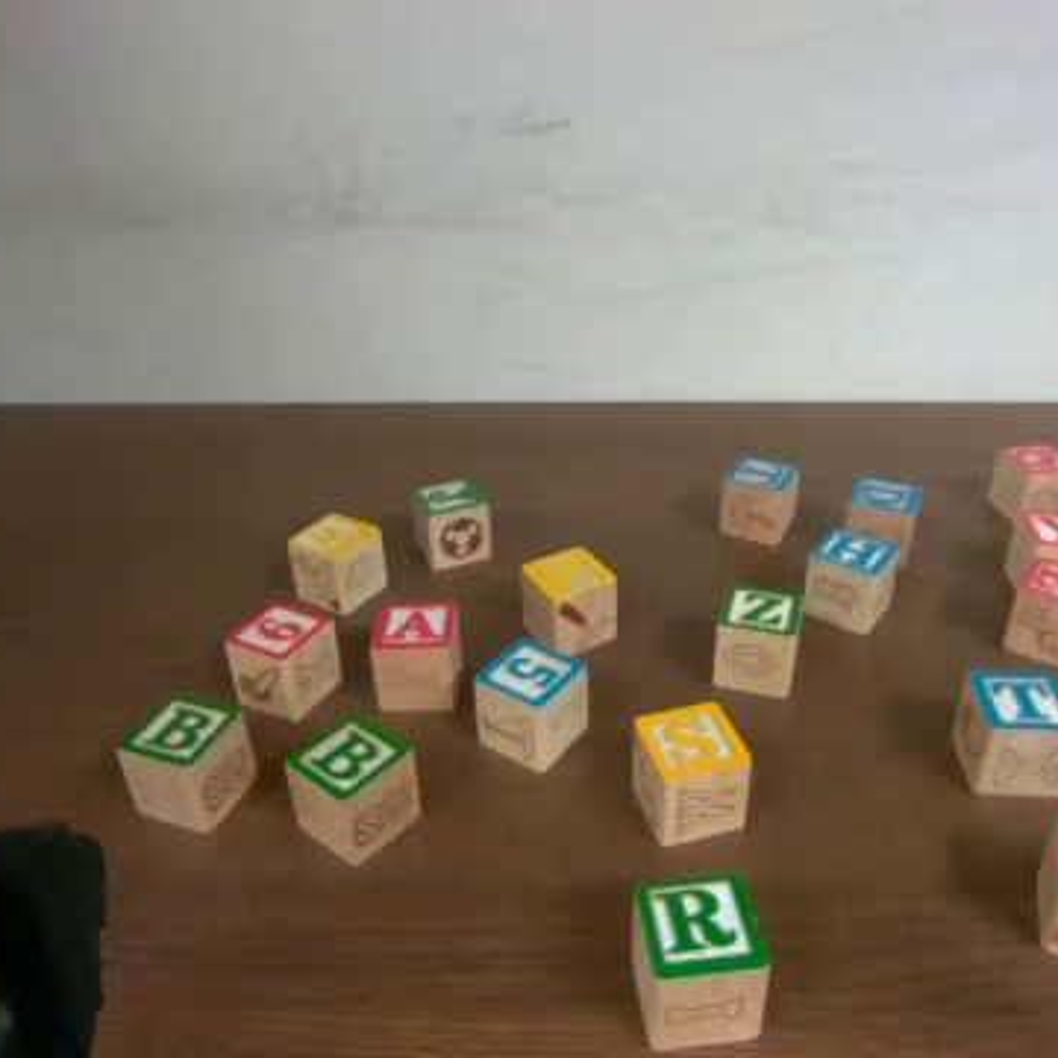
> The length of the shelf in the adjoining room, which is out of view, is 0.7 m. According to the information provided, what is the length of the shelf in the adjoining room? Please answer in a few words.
0.7 m
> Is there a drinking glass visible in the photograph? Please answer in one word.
No
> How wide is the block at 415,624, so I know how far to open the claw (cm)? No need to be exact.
3
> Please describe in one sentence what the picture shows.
The picture shows a number of wooden alphabet blocks with coloured top faces scattered across a dark brown wooden surface in front of a pale wall.
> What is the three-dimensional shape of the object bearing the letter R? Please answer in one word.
Cube
